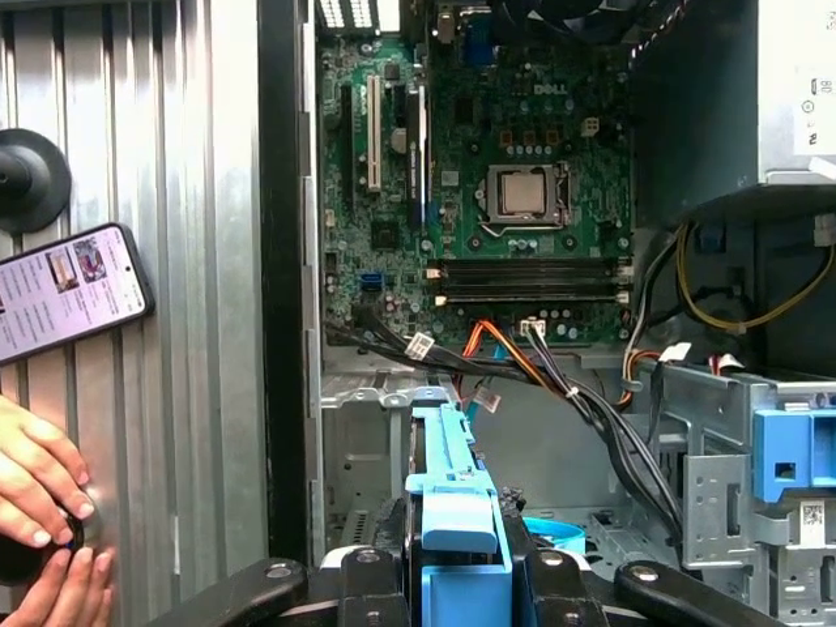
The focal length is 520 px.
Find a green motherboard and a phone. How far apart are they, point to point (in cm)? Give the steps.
Green motherboard: pixel (520, 118), depth ≈ 40.6 cm
Phone: pixel (68, 290), depth ≈ 40.9 cm
Gap in the image plane ≈ 38.5 cm
Depth gap = 40.9 - 40.6 = 0.3 cm
Total distance = √(gap in the image plane² + depth gap²) = √(38.5² + 0.3²) = 38.5 cm
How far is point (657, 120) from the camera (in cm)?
38.3
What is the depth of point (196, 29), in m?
0.416
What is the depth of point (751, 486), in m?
0.268
